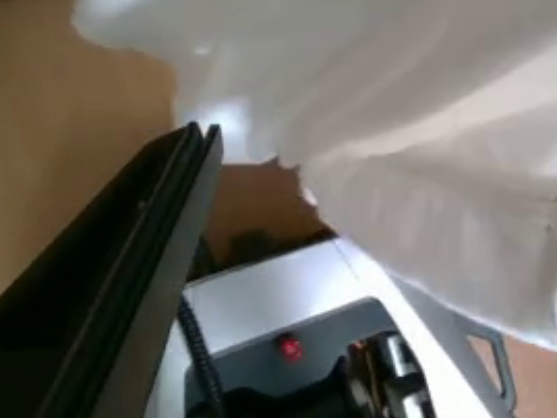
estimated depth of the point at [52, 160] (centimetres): 109.9
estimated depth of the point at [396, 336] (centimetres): 98.8
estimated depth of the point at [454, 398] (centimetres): 98.3
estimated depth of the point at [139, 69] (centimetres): 110.5
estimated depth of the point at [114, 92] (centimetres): 110.5
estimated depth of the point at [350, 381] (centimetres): 97.4
